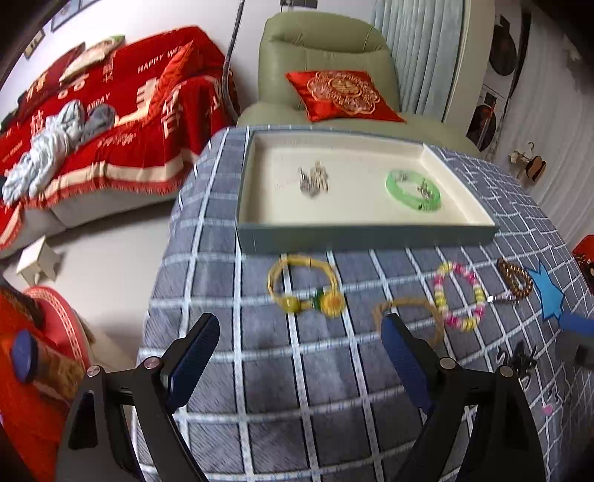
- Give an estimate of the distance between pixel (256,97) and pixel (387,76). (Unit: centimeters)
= 84.2
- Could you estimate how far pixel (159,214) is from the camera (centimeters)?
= 101.2
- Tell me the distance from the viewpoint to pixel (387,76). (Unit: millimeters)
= 937
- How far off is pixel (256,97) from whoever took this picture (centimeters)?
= 124.4
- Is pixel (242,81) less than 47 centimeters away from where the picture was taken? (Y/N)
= N
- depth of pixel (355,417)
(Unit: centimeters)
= 11.3
